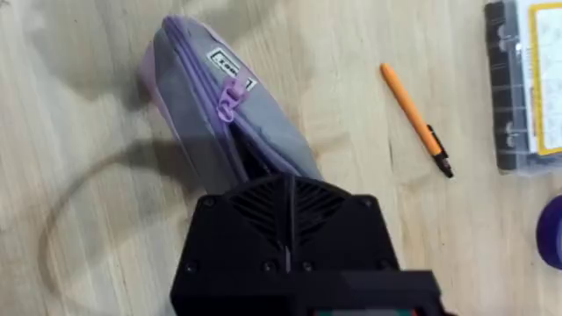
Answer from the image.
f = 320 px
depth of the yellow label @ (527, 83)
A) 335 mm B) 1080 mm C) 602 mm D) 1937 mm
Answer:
A
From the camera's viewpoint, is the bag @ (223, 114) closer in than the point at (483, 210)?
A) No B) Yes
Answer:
B
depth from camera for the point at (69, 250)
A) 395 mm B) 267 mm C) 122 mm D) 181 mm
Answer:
B
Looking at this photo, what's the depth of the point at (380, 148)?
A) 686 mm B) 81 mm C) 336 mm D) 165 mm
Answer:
C
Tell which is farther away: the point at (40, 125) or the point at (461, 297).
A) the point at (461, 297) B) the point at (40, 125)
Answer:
A
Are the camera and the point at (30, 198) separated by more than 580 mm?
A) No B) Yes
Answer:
A
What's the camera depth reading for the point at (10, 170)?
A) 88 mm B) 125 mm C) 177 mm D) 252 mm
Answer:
D
